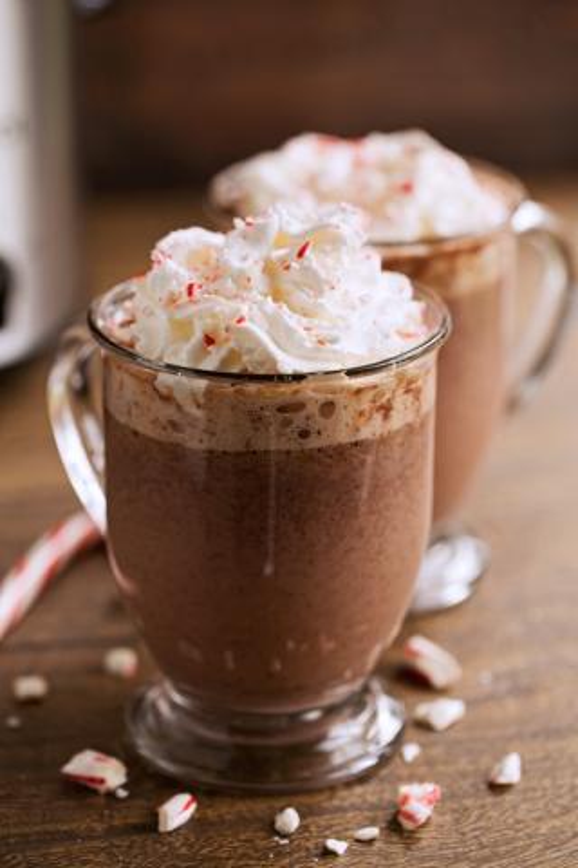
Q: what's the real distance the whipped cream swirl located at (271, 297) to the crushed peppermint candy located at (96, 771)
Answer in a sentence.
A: As the crow flies, the whipped cream swirl located at (271, 297) to the crushed peppermint candy located at (96, 771) is 12.4cm.
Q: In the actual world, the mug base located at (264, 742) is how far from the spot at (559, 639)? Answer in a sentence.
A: The segment joining the mug base located at (264, 742) and the spot at (559, 639) has a length of 9.6cm.
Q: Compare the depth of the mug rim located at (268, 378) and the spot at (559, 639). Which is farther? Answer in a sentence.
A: Between the mug rim located at (268, 378) and the spot at (559, 639), the greater distance from the camera belongs to the spot at (559, 639).
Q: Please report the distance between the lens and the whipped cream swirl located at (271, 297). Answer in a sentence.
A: The distance between the camera and the whipped cream swirl located at (271, 297) comes out to 56.7cm.
